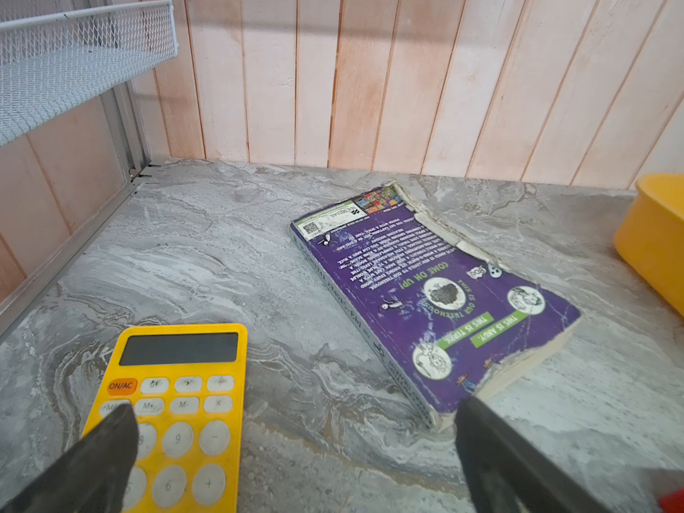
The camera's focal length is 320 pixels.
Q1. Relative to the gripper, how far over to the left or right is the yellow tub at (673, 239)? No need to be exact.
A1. 0.31m right, more or less.

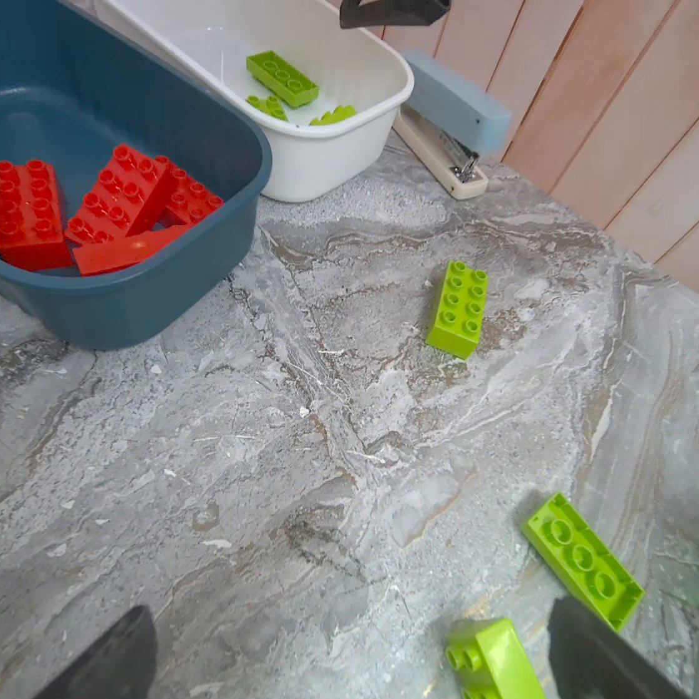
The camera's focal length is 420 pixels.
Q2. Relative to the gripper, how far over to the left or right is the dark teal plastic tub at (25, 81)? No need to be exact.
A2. 0.24m left, more or less.

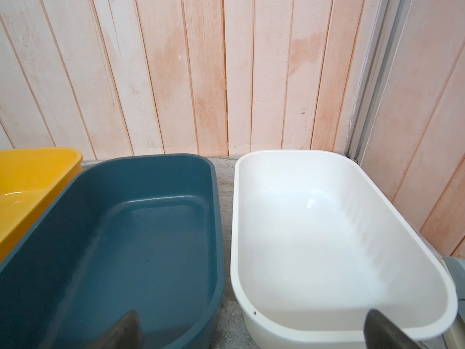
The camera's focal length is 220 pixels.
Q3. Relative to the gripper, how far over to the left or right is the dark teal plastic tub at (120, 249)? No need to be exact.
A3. 0.15m left, more or less.

